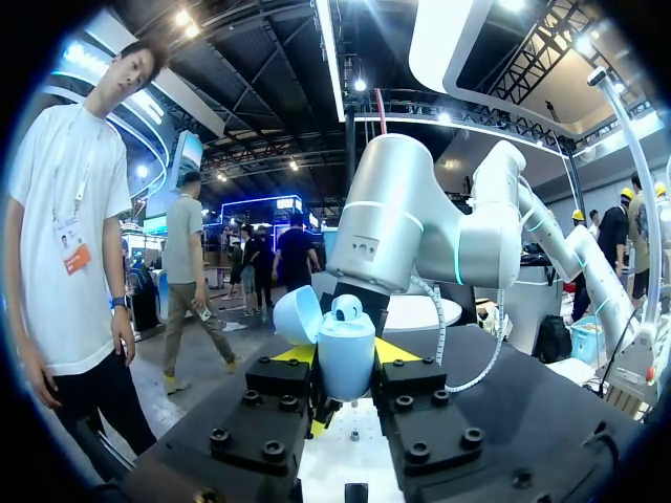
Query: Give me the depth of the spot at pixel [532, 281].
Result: 1434 millimetres
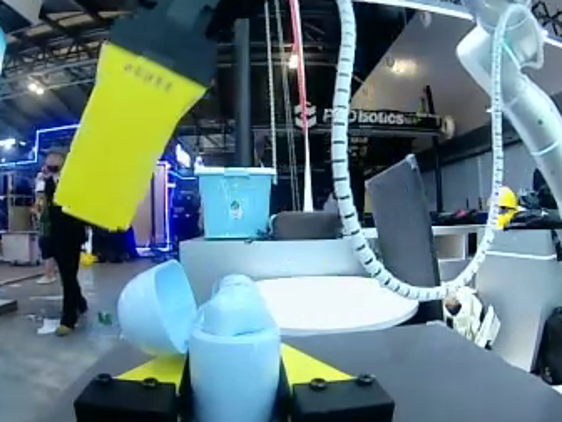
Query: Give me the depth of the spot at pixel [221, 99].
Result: 5689 millimetres
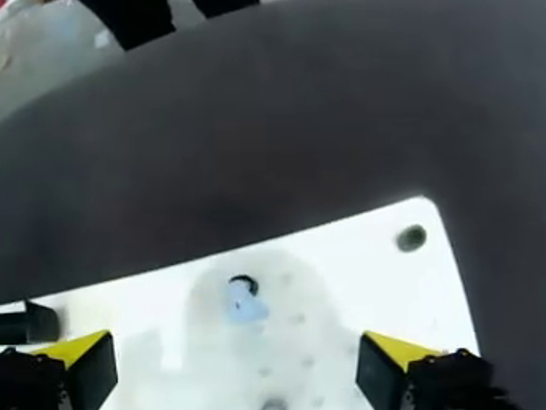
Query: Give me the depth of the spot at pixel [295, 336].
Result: 142 millimetres
